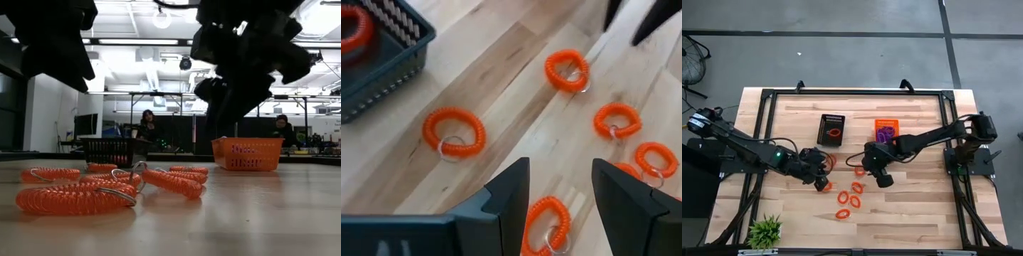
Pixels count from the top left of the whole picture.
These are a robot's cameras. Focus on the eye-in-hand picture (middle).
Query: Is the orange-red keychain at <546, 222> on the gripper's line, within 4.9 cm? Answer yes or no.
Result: no
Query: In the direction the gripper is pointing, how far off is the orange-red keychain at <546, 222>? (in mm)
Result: about 76 mm
